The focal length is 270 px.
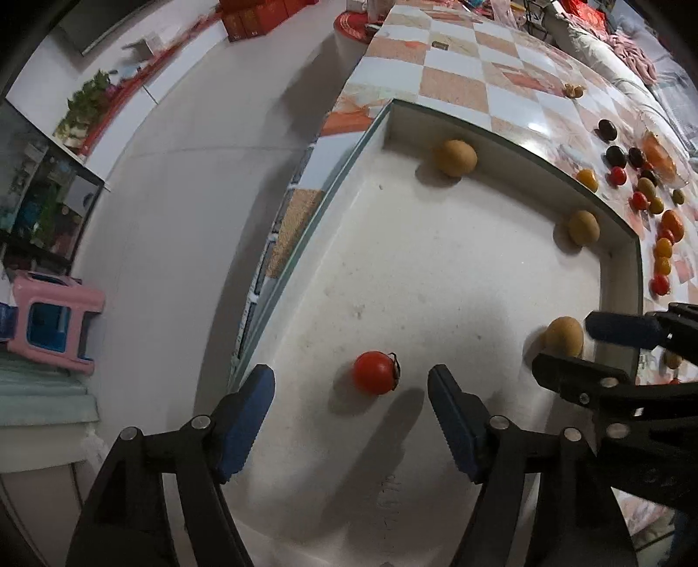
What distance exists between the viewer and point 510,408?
123 mm

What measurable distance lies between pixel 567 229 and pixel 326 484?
0.230 m

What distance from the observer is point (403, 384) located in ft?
0.429

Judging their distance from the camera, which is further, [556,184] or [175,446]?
[556,184]

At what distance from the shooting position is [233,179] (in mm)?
847

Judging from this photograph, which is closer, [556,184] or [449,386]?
[449,386]

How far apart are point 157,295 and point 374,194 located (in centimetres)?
94.0

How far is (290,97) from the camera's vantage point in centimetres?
92.6

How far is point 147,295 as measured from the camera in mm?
780

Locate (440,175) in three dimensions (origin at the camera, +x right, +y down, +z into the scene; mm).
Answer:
(59, -81, 159)

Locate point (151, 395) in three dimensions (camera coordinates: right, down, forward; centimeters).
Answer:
(-70.8, 34.5, 70.8)

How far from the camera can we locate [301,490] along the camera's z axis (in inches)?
4.73

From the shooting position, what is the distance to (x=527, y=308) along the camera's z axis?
136mm

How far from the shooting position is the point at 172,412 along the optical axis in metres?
0.697

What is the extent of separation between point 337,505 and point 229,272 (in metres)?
0.784

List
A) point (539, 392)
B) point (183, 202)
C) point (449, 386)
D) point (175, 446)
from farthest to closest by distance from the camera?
point (183, 202)
point (539, 392)
point (449, 386)
point (175, 446)

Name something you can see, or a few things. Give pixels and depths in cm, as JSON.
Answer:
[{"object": "cherry tomato", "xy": [373, 373], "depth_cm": 11.7}, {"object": "tray", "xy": [436, 279], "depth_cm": 14.3}]

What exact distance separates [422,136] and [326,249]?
10.4 cm
